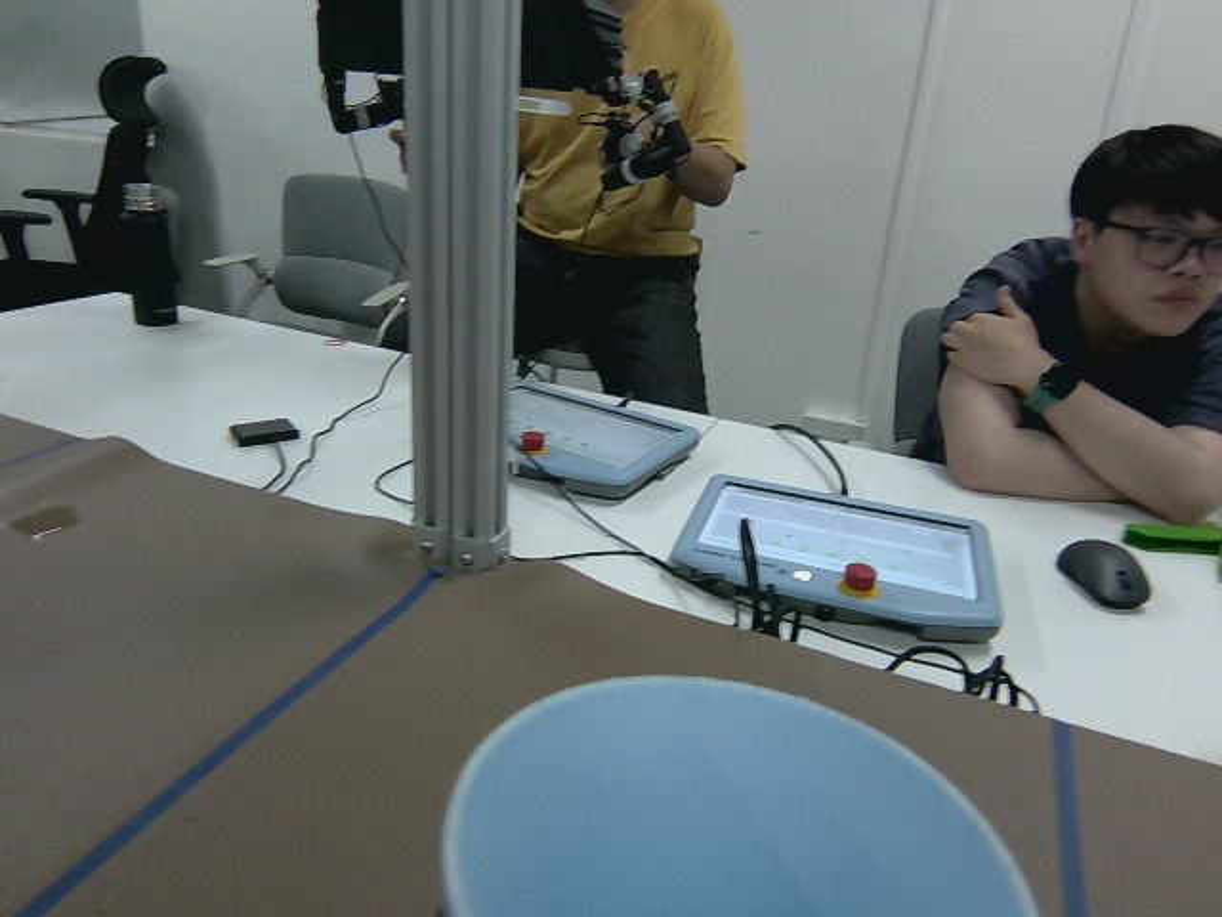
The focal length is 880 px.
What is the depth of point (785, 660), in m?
0.561
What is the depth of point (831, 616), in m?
0.783
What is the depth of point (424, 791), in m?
0.433
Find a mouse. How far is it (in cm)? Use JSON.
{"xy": [1110, 574], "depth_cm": 87.0}
